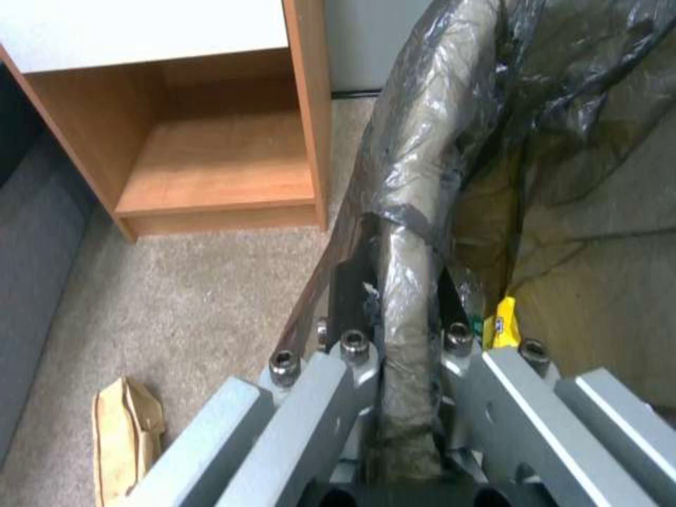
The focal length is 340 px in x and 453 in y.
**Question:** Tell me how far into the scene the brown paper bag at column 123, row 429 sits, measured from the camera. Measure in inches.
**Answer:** 18.2 inches

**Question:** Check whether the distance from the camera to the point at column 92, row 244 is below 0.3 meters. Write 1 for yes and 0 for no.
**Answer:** 0

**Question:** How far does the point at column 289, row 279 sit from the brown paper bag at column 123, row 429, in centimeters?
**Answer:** 28.8 centimeters

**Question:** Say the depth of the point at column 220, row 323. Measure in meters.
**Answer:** 0.576 meters

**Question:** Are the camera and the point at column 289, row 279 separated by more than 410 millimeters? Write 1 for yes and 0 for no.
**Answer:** 1

